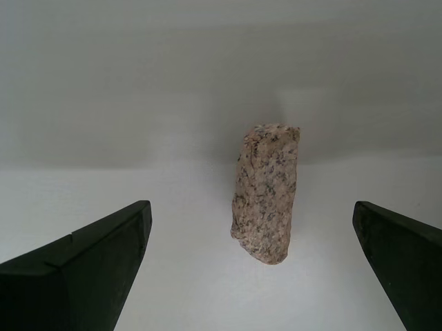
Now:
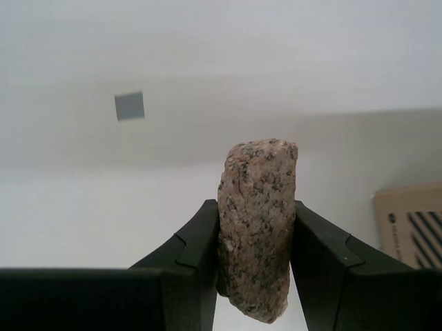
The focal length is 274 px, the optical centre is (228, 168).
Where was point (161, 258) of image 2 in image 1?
on the gripper
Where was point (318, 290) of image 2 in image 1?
on the gripper
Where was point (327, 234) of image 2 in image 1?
on the gripper
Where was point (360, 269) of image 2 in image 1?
on the gripper
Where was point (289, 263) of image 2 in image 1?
on the gripper
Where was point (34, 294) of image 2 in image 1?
on the gripper
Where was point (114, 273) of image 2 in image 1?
on the gripper
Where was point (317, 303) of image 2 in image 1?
on the gripper
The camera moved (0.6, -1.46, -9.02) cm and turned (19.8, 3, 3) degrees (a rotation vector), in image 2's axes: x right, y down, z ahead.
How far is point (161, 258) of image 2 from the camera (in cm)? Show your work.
Match in image 1: it moves with the camera, so can't triangulate
Estimated depth ≈ 6.2 cm
